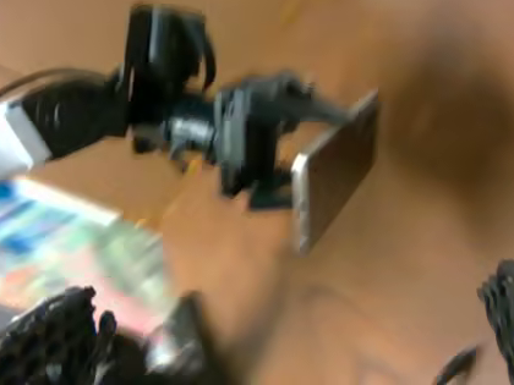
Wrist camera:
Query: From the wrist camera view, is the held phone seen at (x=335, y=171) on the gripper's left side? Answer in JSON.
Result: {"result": false}
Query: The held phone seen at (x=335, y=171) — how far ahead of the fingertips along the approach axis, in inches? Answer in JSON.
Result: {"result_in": 7.7}
